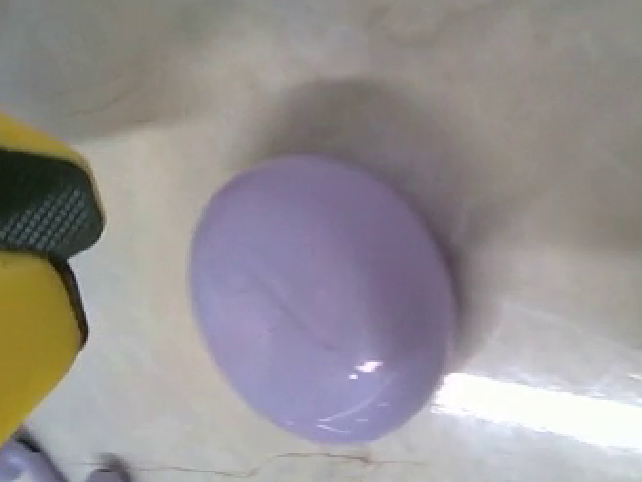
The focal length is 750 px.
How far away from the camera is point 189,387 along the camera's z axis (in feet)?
0.585

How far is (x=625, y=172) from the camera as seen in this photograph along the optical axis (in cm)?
9.8

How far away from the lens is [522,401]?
0.395 feet

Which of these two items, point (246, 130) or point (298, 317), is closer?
point (298, 317)

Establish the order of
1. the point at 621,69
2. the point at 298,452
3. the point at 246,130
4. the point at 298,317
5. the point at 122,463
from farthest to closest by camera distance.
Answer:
the point at 122,463 → the point at 298,452 → the point at 246,130 → the point at 298,317 → the point at 621,69

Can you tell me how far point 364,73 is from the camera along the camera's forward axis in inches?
4.71

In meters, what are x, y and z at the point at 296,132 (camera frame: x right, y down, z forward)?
(-0.004, -0.019, 0.133)

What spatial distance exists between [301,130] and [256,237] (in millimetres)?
25

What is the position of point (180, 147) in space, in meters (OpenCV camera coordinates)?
(-0.027, -0.018, 0.153)

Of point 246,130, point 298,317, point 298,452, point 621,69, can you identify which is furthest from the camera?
point 298,452

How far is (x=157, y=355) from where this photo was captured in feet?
0.598

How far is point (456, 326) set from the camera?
124mm

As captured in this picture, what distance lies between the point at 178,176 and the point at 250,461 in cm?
6.7

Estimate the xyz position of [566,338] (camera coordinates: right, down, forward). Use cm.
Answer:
(3.8, 1.5, 11.2)

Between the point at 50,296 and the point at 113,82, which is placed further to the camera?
the point at 113,82

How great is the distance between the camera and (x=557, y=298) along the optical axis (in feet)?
0.362

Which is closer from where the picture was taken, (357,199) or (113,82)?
(357,199)

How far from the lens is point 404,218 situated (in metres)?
0.112

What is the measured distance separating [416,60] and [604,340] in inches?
2.01

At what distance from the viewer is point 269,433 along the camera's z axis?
165mm

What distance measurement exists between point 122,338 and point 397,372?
0.097m

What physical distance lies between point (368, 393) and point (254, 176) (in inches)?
1.50

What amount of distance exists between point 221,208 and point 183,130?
35 mm
